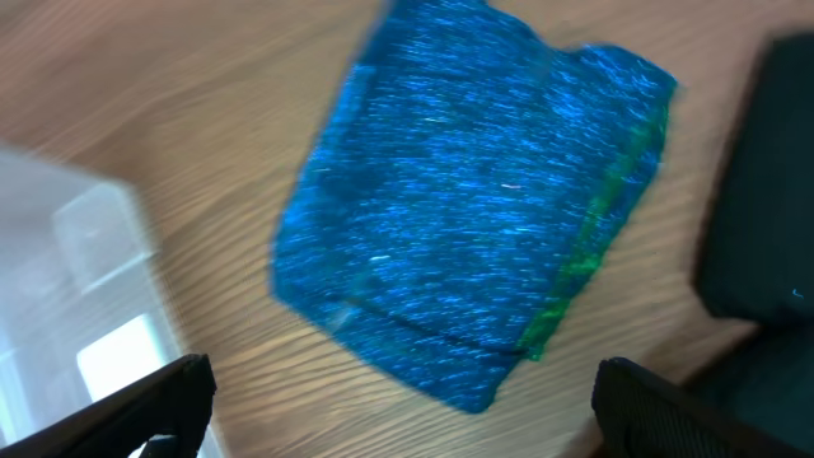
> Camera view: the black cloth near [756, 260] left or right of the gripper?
Right.
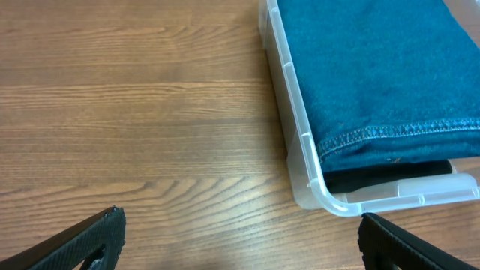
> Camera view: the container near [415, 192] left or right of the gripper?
Right.
